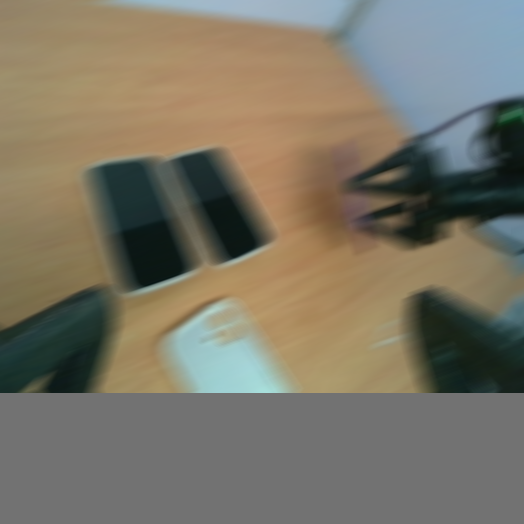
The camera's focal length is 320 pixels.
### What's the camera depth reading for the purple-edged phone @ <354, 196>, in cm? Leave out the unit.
38.7

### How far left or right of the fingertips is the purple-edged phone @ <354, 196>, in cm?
right by 11.0

